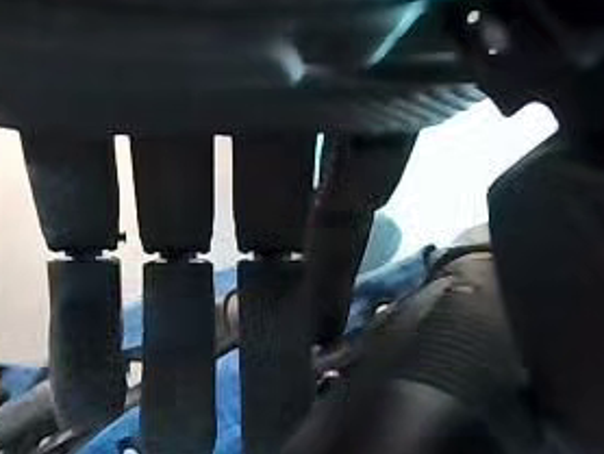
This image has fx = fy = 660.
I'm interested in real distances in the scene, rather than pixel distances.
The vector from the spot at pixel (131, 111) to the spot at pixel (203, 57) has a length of 0.02 meters.
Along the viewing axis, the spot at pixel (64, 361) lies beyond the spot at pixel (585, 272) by 0.07 meters.
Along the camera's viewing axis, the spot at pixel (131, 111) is 0.08 meters out.
